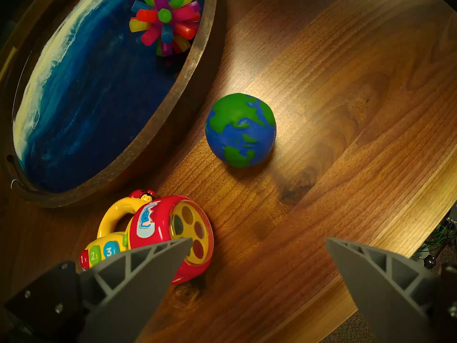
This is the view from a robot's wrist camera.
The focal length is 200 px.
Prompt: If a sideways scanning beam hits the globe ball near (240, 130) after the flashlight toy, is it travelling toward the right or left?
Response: Right.

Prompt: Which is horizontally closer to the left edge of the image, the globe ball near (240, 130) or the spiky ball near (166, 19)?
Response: The spiky ball.

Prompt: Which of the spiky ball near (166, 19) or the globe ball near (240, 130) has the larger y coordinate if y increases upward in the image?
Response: The spiky ball.

